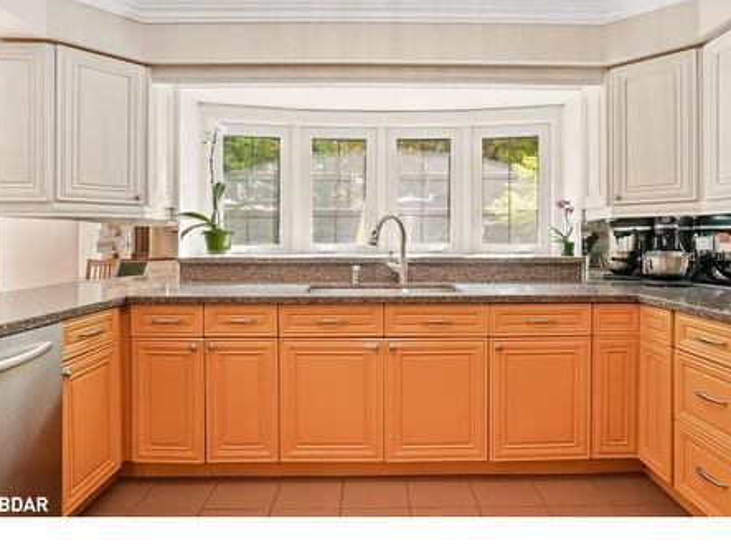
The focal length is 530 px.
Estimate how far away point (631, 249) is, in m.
2.963
